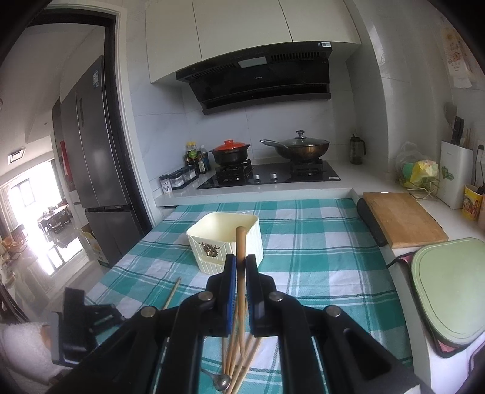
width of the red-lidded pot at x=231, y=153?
Maybe 203 mm.

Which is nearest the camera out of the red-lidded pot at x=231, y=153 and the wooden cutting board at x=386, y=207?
The wooden cutting board is the nearer one.

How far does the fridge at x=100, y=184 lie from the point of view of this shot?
I'd estimate 1049 mm.

